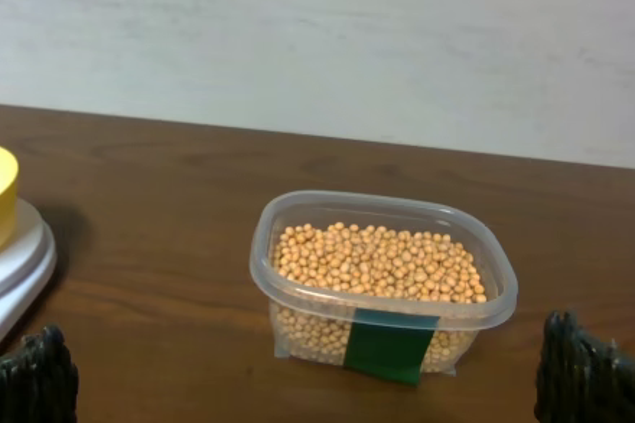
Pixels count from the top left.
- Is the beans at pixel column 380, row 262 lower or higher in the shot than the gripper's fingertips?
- Higher.
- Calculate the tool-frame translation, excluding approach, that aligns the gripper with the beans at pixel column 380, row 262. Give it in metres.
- 0.054 metres to the right, 0.090 metres down.
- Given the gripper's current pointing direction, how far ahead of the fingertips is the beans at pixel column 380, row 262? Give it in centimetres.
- 19.4 centimetres.
